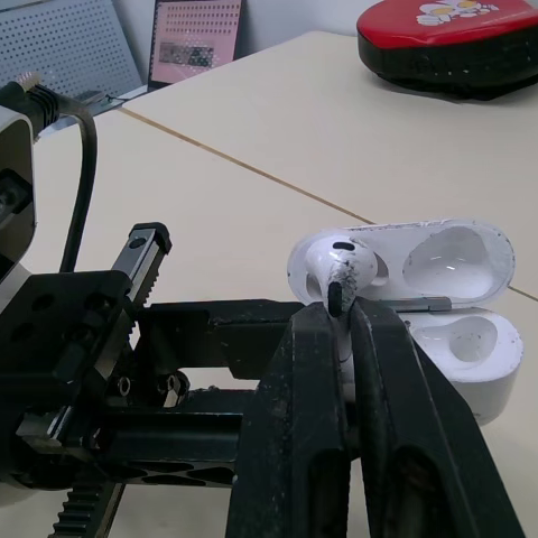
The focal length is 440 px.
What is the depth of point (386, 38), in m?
0.487
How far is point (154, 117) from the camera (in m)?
0.561
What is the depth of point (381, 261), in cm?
10.5
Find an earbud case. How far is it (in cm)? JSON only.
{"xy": [442, 268], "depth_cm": 10.7}
